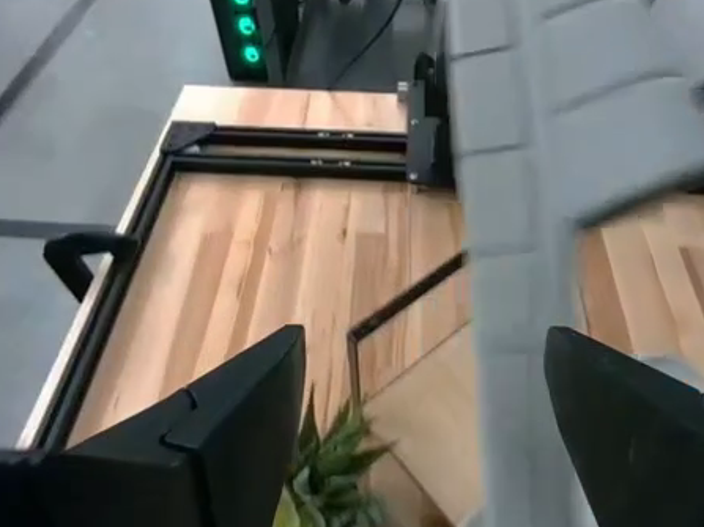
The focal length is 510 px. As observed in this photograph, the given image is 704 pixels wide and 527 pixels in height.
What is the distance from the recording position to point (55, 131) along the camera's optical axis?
2.130m

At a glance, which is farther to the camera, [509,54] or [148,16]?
[148,16]

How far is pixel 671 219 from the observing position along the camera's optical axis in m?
0.610

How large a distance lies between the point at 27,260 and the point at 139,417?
1.919 meters

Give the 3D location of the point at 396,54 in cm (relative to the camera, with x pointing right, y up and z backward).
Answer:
(20.7, 97.0, -235.0)

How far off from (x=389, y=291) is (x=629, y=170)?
1.488 feet

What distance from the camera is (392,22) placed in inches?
98.43

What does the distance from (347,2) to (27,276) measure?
1958 millimetres

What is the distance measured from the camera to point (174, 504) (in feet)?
0.169

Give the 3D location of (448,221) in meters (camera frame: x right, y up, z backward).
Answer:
(0.118, 0.052, -0.619)

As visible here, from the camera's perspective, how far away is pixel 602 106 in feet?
0.377

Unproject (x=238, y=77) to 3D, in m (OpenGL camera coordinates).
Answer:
(-0.500, 0.826, -2.304)

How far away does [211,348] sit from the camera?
0.528 metres

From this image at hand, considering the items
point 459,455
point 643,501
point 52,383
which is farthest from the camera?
point 52,383

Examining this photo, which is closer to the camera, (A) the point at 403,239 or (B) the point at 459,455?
(B) the point at 459,455

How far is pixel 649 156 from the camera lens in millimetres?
108

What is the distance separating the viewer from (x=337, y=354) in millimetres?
518

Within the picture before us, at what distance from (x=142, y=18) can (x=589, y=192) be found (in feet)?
9.996

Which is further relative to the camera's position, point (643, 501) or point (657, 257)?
point (657, 257)

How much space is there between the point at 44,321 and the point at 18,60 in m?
1.572

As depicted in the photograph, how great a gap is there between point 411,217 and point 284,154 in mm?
195

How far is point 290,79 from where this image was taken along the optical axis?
7.401 ft

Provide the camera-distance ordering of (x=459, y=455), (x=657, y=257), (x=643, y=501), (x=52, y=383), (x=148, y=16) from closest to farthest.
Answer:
(x=643, y=501) < (x=459, y=455) < (x=52, y=383) < (x=657, y=257) < (x=148, y=16)
